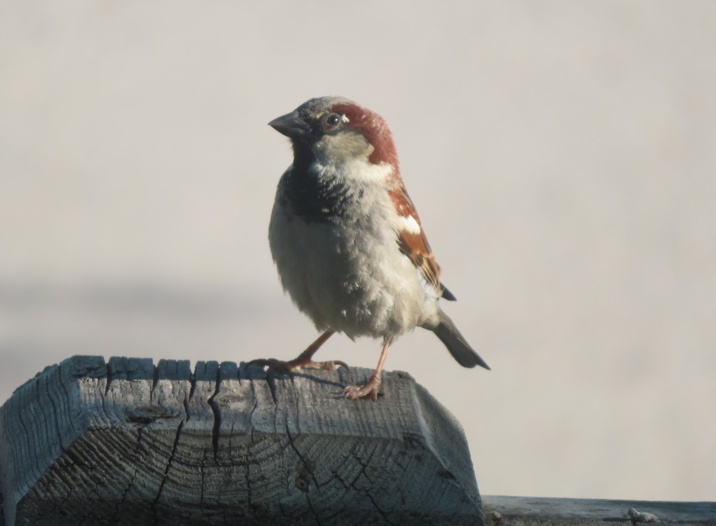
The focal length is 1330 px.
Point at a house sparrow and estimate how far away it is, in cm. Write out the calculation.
Position in the image: (353, 238)
Endpoints: (312, 99), (376, 395)
Apparent span = sqrt((376 - 312)^2 + (395 - 99)^2) = 303 px
Actual span: about 9.6 cm
Depth = focal length * actual span / apparent span = 1330 * 9.6 / 303 = 42.1 cm
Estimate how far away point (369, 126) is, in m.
0.431
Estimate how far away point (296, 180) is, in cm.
42.0
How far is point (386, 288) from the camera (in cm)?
41.7
